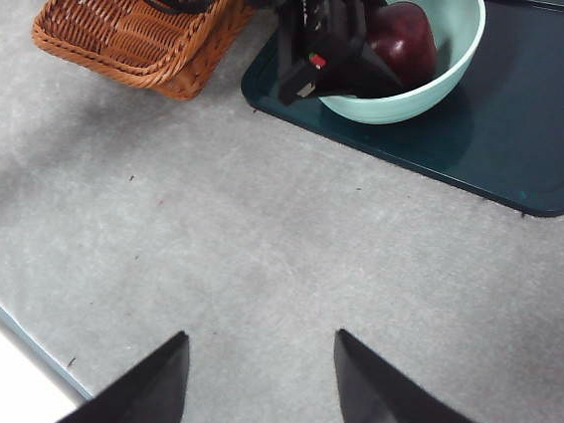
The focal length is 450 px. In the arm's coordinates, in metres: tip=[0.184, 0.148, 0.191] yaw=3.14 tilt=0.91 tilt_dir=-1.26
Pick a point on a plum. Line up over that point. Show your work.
Plum: pixel (407, 40)
Going straight down, the gripper lands at: (362, 412)
Gap right in the picture: about 0.060 m
Gap up in the picture: about 0.209 m
Picture right, in the arm's axes = (cos(yaw), sin(yaw)) = (cos(3.14), sin(3.14)) = (-1.000, 0.002)
Picture up, in the arm's axes = (-sin(yaw), cos(yaw)) = (-0.002, -1.000)
Move = gap right * picture right + gap up * picture up = 0.060 * (-1.000, 0.002) + 0.209 * (-0.002, -1.000) = (-0.060, -0.209) m
New position = tip + move = (0.184, 0.148) + (-0.060, -0.209) = (0.124, -0.061) m
Length of the move = sqrt((-0.060)^2 + (-0.209)^2) = 0.217 m
Lined up to begin with (within 0.02 m)? 0.217 >= 0.02, so no
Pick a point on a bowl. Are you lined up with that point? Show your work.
Bowl: pixel (432, 90)
Going straight down, the gripper lands at: (362, 412)
Gap right in the picture: about 0.068 m
Gap up in the picture: about 0.171 m
Picture right, in the arm's axes = (cos(yaw), sin(yaw)) = (cos(3.14), sin(3.14)) = (-1.000, 0.002)
Picture up, in the arm's axes = (-sin(yaw), cos(yaw)) = (-0.002, -1.000)
Move = gap right * picture right + gap up * picture up = 0.068 * (-1.000, 0.002) + 0.171 * (-0.002, -1.000) = (-0.068, -0.171) m
New position = tip + move = (0.184, 0.148) + (-0.068, -0.171) = (0.116, -0.023) m
Length of the move = sqrt((-0.068)^2 + (-0.171)^2) = 0.184 m
Lined up (within 0.02 m)? 0.184 >= 0.02, so no
